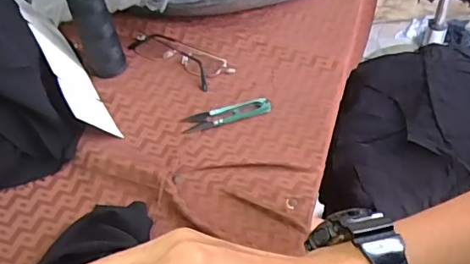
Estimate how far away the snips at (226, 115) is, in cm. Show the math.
Edges: (181, 121), (269, 100)
True span ≈ 10.1 cm
Span in the image = √((269 − 181)² + (121 − 100)²) = 90 px
Focal length ≈ 490 px
Distance = focal length × true span / span in the image = 490 × 10.1 / 90 = 55.0 cm
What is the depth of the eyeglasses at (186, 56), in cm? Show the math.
Edges: (127, 48), (236, 71)
True span ≈ 13.8 cm
Span in the image = √((236 − 127)² + (71 − 48)²) = 111 px
Distance = focal length × true span / span in the image = 490 × 13.8 / 111 = 60.9 cm
